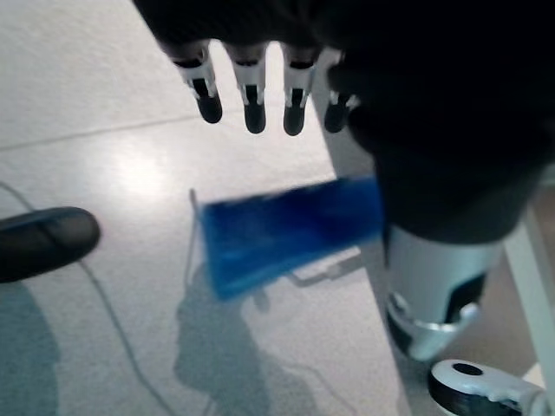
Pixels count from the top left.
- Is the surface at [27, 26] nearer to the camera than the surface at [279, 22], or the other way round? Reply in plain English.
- Going with the surface at [279, 22].
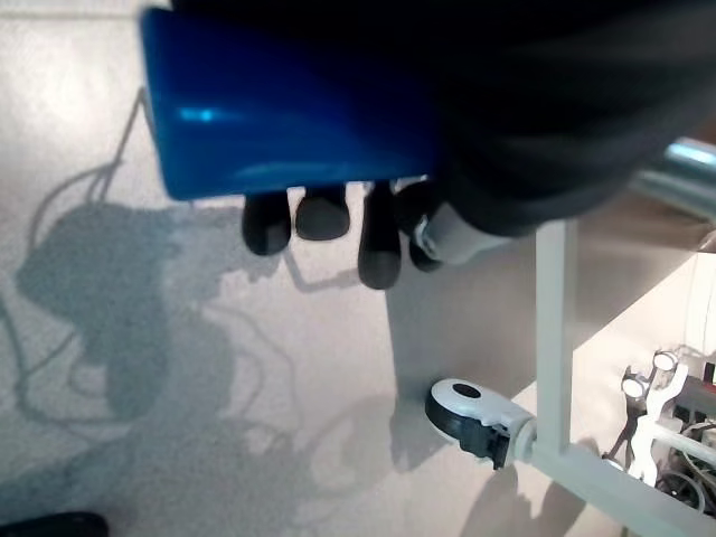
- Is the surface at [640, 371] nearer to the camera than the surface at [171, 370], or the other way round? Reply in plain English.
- Going with the surface at [171, 370].
